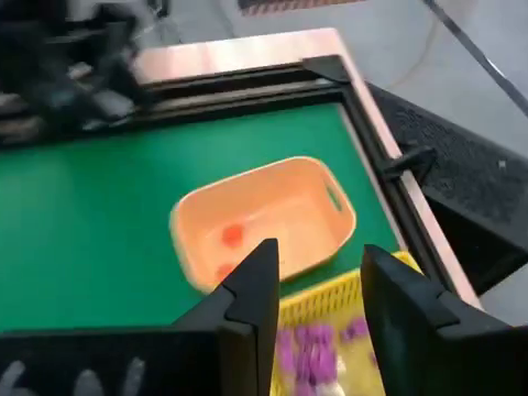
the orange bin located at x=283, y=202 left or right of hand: left
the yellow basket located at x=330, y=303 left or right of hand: right
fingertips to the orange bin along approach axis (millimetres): 268
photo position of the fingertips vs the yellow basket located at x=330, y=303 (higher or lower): higher
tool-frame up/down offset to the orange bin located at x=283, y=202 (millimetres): down: 86
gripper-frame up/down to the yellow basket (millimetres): down: 143
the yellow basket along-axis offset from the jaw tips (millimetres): 170
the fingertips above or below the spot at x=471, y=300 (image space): above
